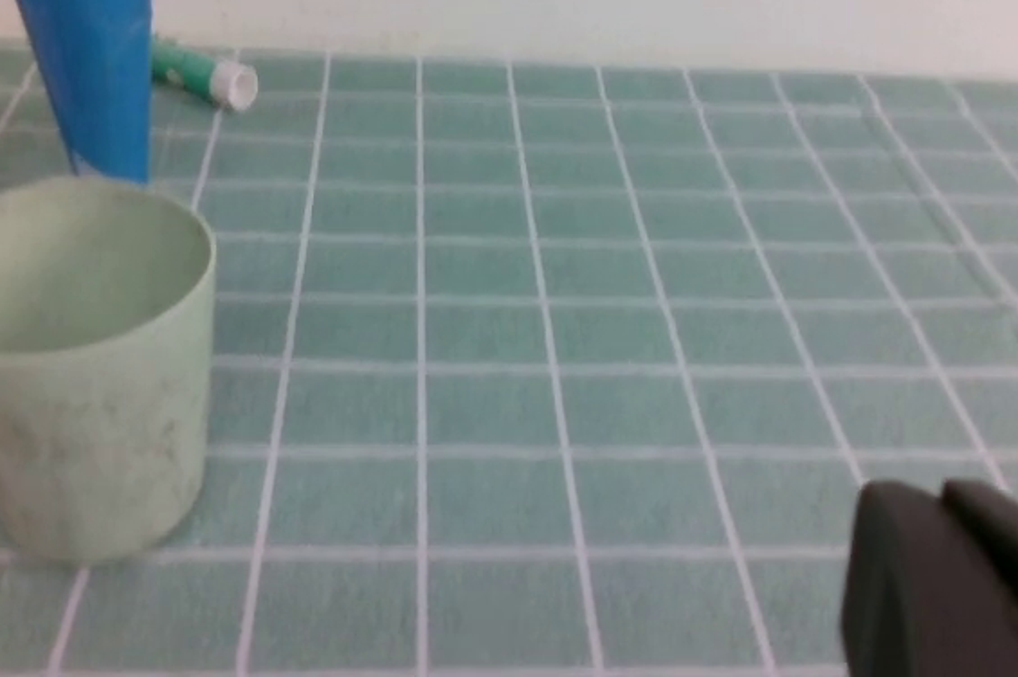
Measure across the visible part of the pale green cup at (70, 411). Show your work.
Actual span: about 11.1 cm
Endpoints: (70, 177), (70, 562)
Span in pixels = 562 - 177 = 385 px
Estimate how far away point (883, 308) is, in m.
0.453
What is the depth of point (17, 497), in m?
0.296
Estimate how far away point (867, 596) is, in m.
0.106
